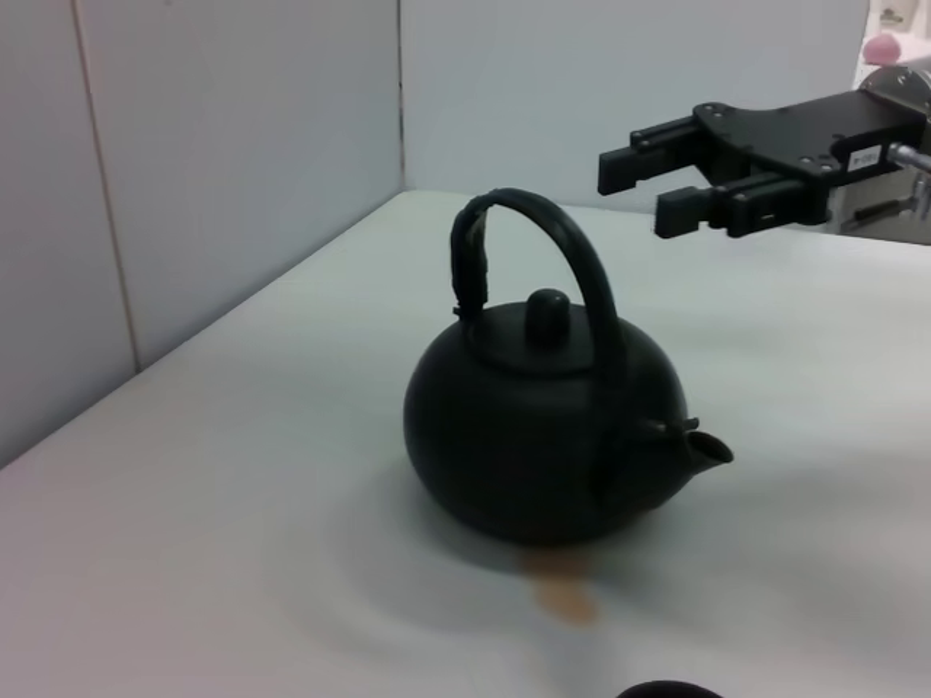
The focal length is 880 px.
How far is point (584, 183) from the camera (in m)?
0.840
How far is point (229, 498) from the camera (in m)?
0.447
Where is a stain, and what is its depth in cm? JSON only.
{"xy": [557, 573], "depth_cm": 39.6}
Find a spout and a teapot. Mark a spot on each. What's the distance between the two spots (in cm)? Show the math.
Spout: at (709, 451), depth: about 35.0 cm
Teapot: at (550, 429), depth: about 35.9 cm
Gap across the image: about 6.2 cm
Depth gap = 35.9 - 35.0 = 0.9 cm
Straight-line distance = sqrt(gap across the image^2 + depth gap^2) = sqrt(6.2^2 + 0.9^2) = 6.3 cm
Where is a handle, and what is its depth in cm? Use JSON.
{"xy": [470, 262], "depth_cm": 41.2}
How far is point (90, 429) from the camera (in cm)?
50.4
